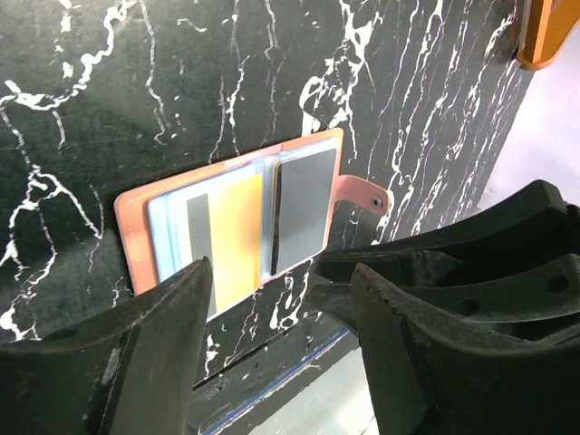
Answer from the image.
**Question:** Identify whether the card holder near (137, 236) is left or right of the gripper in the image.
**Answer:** It's left for the card holder near (137, 236).

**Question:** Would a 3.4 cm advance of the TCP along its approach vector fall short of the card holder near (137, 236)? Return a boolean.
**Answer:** False

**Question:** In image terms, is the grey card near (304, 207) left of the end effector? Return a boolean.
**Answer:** False

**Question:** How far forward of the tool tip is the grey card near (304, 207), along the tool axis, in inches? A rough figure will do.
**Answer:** 3 in more.

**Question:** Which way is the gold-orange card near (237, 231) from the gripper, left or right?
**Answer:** left

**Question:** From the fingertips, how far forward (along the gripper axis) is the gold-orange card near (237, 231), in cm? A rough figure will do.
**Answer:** 5 cm forward.

